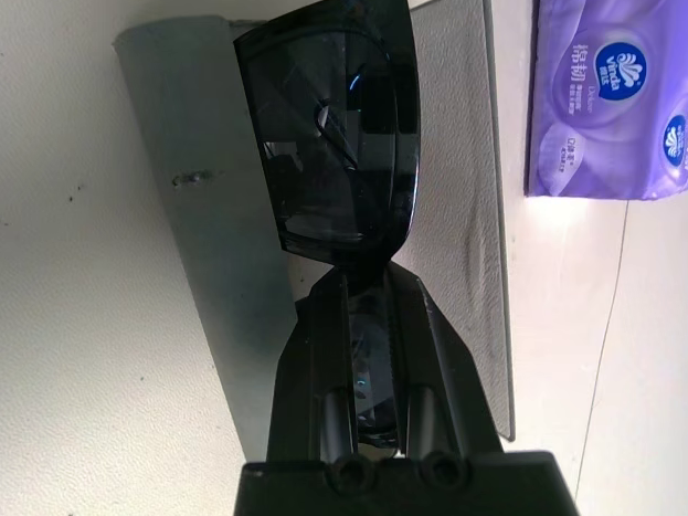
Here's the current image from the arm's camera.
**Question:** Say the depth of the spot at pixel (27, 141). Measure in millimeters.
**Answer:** 103 mm

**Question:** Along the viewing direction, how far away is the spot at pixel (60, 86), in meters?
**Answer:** 0.106 m

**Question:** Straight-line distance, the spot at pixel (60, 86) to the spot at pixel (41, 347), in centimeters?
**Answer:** 6.7 cm

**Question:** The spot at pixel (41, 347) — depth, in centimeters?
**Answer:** 11.0 cm

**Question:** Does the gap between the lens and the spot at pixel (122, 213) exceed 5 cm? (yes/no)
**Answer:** yes

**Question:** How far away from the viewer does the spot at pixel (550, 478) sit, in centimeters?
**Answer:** 6.0 cm

